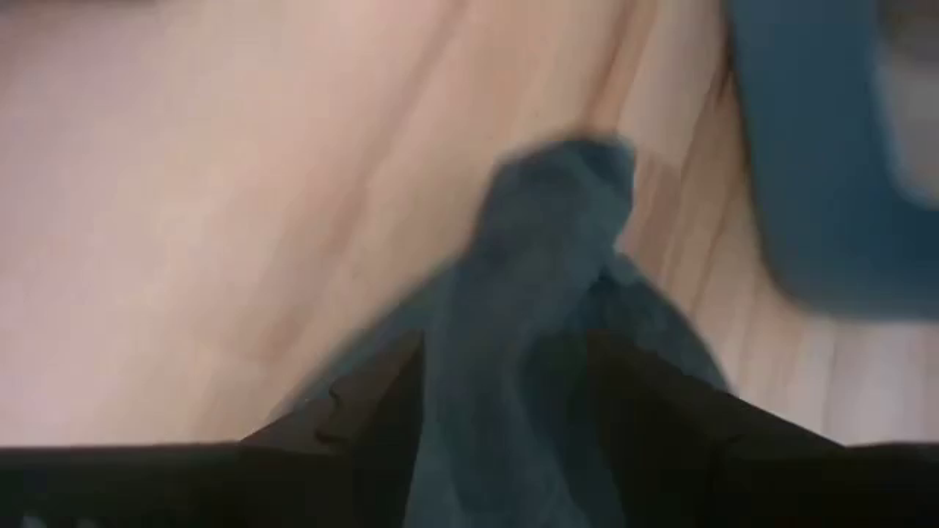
would 80 millimeters of forward travel leave the gripper short of the hat at (523, 279)
Write 1 for yes and 0 for no.
0
Move the end effector until it points at the hat at (523, 279) — how far in each direction, sideways and vertical in mm?
7 millimeters to the right; 0 millimeters up
